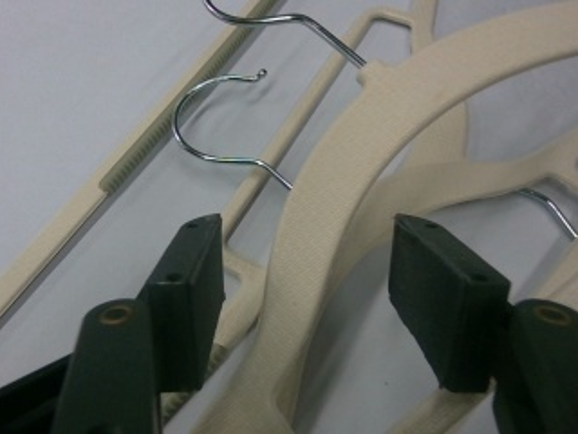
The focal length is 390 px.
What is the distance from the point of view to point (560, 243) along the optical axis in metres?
0.138

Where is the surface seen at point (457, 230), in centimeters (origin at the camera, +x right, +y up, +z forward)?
(5.8, -0.5, 13.8)

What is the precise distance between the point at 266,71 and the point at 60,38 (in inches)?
4.49

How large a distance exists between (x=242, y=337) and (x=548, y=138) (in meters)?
0.141

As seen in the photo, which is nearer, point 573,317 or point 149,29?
point 573,317

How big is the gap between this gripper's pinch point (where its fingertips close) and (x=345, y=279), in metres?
0.028

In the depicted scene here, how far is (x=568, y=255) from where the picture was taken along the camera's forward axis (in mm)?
133

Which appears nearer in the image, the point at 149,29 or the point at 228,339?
the point at 228,339

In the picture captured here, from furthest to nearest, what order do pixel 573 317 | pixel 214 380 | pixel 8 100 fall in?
1. pixel 8 100
2. pixel 214 380
3. pixel 573 317

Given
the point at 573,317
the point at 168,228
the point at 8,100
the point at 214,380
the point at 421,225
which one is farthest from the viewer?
the point at 8,100

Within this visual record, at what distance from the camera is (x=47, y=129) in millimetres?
170

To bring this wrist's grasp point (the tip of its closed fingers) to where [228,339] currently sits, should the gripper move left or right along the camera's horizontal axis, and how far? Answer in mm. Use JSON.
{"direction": "left", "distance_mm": 26}

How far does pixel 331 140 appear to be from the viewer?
8.3cm

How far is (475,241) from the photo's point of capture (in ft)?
0.456

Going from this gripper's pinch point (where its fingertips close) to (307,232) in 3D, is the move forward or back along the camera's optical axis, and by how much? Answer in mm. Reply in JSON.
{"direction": "back", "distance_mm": 28}

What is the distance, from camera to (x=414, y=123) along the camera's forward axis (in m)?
0.081

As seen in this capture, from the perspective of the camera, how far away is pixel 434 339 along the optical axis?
0.079 m

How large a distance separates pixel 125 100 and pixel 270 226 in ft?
0.311

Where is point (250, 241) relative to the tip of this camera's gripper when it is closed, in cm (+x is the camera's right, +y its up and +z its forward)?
(-2.1, -0.2, 2.9)

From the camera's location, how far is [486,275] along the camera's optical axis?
71 mm

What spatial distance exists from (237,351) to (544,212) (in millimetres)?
119

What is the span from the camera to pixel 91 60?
19.0cm

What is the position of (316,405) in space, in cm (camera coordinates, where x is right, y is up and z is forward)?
(0.8, -5.6, 11.6)

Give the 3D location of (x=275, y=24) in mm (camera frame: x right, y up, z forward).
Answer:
(-7, 97, 196)

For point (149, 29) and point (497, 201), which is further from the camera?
point (149, 29)

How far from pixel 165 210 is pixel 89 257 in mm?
32
